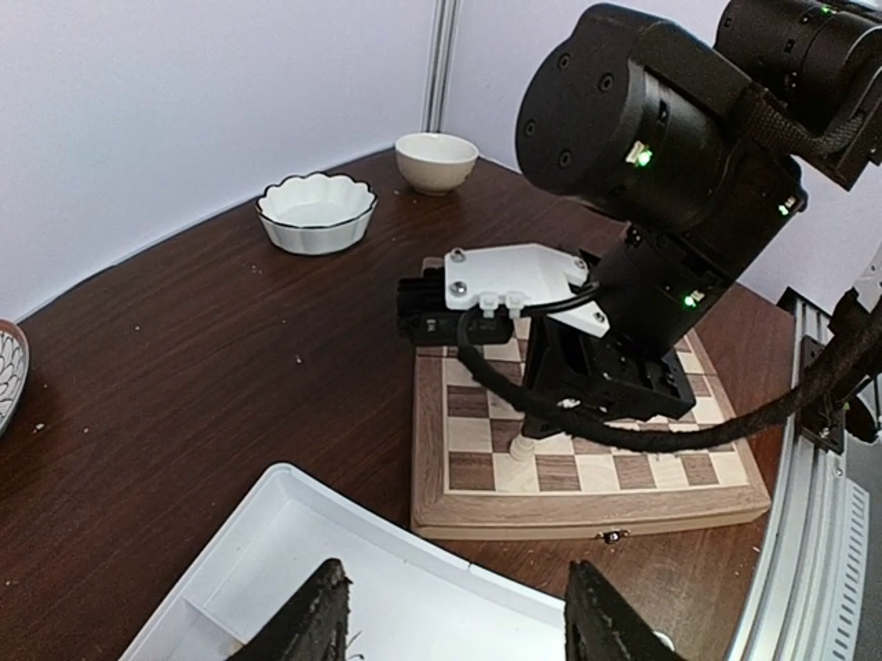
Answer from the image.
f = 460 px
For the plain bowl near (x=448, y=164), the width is 10.4 cm.
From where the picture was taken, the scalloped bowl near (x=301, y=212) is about 53.9 cm away.
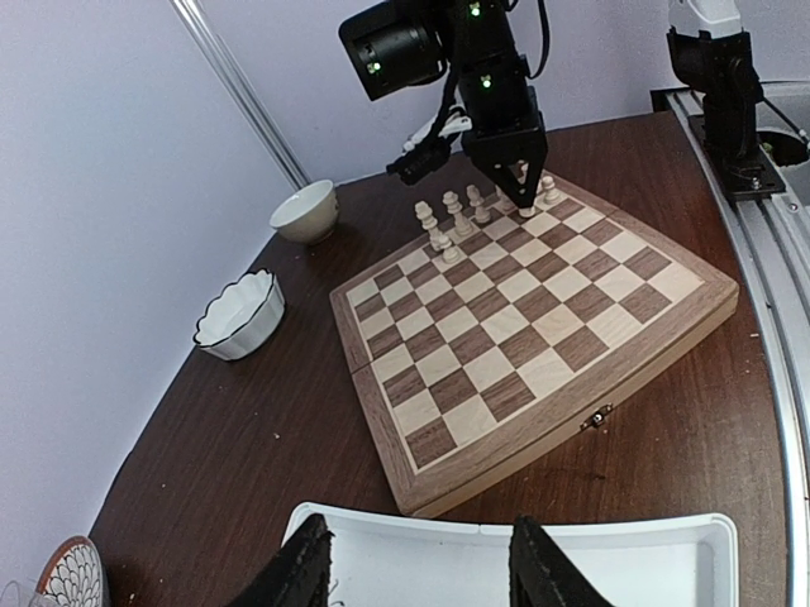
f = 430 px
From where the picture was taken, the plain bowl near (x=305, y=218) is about 58.5 cm away.
